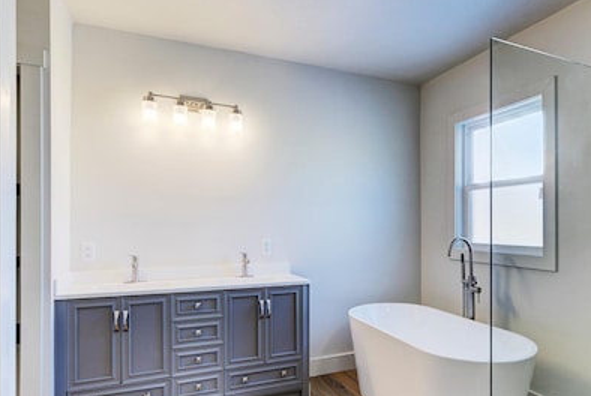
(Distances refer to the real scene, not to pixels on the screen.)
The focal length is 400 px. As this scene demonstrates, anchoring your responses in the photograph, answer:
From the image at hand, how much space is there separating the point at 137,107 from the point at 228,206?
0.90 m

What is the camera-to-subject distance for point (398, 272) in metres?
3.52

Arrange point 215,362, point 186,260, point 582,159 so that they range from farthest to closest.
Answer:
point 186,260 > point 215,362 > point 582,159

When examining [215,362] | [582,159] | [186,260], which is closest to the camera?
[582,159]

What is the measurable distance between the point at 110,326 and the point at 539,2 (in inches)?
122

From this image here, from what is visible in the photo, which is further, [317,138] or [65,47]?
[317,138]

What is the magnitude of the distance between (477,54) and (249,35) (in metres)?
1.71

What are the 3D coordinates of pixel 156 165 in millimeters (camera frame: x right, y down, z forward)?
(-949, -204, 2920)

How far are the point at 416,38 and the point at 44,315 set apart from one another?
9.32ft

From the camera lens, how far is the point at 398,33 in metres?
2.79

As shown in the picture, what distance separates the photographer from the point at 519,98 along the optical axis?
6.75ft

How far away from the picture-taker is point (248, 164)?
3144 millimetres

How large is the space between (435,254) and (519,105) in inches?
65.7

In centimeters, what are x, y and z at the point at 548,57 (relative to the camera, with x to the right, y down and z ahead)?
(134, -73, 207)

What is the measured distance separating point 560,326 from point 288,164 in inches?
86.0

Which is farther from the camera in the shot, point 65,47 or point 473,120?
point 473,120

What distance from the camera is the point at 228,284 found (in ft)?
8.43

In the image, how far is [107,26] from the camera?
2865 mm

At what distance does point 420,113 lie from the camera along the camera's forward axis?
3.73 meters

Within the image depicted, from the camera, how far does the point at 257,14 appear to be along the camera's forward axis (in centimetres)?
263

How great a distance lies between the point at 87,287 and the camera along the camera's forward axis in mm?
2472

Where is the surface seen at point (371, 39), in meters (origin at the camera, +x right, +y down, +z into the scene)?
(0.55, -1.09, 2.89)

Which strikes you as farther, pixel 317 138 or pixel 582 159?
pixel 317 138
